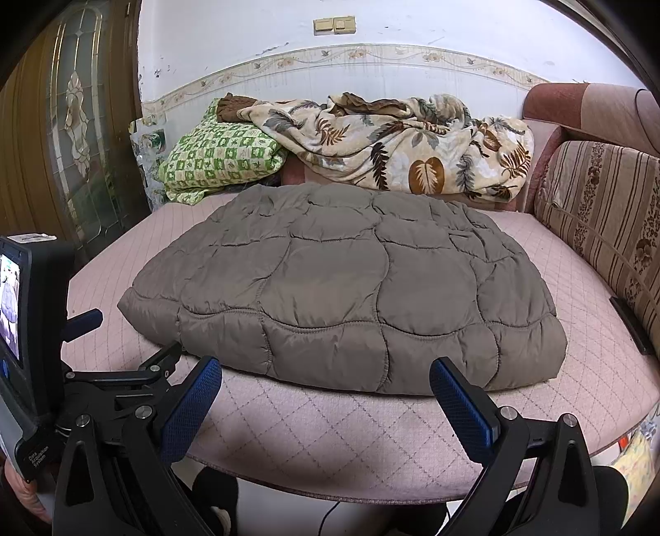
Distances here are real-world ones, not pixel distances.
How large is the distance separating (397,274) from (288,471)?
201 mm

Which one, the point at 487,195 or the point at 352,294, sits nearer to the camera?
the point at 352,294

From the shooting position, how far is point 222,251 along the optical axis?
0.881ft

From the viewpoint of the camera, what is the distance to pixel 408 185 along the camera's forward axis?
0.675 m

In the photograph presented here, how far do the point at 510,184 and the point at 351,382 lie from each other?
29.51 inches

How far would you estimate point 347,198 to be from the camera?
1.154 feet

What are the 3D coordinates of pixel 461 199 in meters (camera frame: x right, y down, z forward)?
(0.403, -0.255, 0.649)

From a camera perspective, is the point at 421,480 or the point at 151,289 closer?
the point at 421,480

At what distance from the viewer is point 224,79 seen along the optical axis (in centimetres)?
81.6

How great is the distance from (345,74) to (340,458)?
1.152 meters

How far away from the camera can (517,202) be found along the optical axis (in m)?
0.647

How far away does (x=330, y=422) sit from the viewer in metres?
0.207

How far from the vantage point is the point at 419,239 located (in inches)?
10.03

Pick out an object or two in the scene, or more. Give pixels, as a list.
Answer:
- striped back cushion (606,210)

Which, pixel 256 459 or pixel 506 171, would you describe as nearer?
pixel 256 459

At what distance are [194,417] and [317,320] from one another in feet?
0.428

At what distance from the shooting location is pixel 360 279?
0.709ft

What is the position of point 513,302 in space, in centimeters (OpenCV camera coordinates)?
(18.0, 1.7, 19.5)
